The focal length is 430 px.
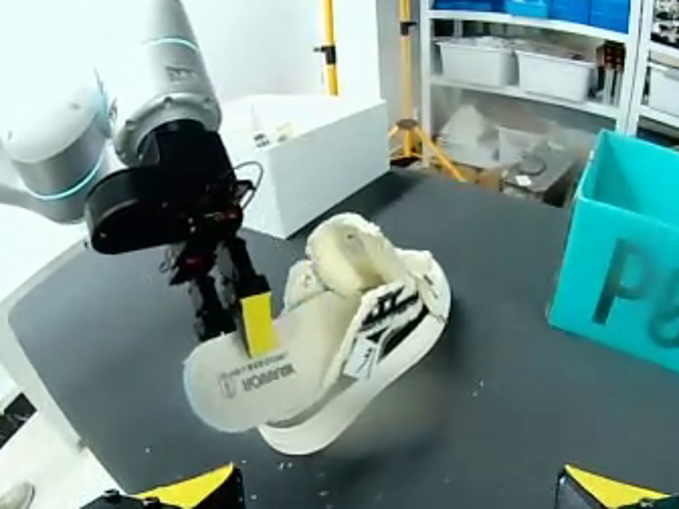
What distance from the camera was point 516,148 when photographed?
237.7 cm

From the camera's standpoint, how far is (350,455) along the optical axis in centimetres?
32.0

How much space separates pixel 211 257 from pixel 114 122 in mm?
150

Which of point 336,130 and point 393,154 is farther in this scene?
point 393,154

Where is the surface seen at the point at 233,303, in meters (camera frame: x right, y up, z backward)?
(-0.072, -0.031, -0.279)

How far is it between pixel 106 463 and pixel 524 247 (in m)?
0.571

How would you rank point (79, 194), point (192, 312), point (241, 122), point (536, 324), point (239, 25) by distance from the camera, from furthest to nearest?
point (239, 25)
point (241, 122)
point (192, 312)
point (536, 324)
point (79, 194)

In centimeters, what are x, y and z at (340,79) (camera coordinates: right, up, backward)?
(-2.3, 108.4, -248.5)

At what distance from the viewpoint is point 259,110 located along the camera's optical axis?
945 mm

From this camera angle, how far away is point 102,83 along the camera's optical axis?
318mm

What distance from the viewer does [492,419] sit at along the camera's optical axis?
0.330 metres

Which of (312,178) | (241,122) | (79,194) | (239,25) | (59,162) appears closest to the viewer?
(59,162)

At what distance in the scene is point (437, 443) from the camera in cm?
31.8

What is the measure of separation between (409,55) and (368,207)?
1.881 m

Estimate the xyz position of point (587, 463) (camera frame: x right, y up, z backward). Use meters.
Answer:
(0.200, -0.167, -0.273)

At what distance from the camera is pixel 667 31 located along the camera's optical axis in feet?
4.645

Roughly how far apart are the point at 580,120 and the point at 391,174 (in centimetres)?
195.9

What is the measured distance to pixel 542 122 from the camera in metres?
2.301

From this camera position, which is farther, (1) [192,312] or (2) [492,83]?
(2) [492,83]

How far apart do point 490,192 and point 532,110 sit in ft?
6.604

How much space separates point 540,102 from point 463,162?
66.9 centimetres

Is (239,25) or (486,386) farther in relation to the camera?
(239,25)

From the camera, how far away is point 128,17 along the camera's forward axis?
0.320 m
